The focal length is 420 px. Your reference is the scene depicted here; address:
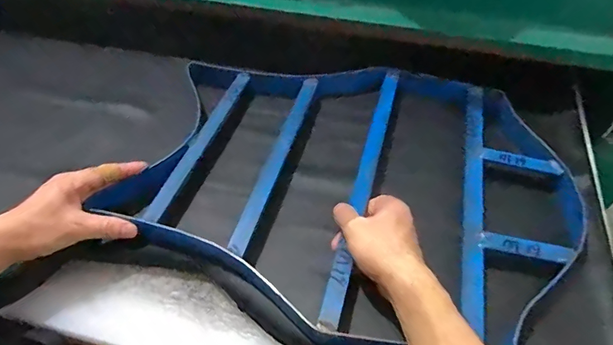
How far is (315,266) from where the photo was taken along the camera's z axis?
0.455 meters

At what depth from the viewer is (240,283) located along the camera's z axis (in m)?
0.424

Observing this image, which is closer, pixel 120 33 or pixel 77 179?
pixel 77 179

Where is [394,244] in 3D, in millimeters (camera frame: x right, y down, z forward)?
(79, 65, 367)

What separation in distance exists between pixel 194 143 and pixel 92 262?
0.180m

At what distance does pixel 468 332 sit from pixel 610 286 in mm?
197

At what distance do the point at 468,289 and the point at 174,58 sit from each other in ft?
1.768

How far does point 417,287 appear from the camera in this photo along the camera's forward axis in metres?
0.327

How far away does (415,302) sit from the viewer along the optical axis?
0.321 m

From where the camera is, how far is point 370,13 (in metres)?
0.577

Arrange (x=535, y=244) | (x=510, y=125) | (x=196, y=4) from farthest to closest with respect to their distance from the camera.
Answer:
1. (x=196, y=4)
2. (x=510, y=125)
3. (x=535, y=244)

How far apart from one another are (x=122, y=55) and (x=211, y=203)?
1.068 ft

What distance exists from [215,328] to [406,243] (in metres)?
0.215

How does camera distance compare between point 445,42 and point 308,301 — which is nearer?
point 308,301

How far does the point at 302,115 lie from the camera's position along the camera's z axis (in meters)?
0.548

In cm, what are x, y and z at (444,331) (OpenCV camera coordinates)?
(10.0, 11.6, 29.8)

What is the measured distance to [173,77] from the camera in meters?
0.666

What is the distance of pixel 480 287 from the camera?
393 mm

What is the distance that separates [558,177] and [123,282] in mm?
509

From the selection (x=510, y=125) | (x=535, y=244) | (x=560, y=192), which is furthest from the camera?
(x=510, y=125)

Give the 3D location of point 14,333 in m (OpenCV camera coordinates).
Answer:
(-0.301, 0.166, 0.426)

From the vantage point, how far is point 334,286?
0.391m
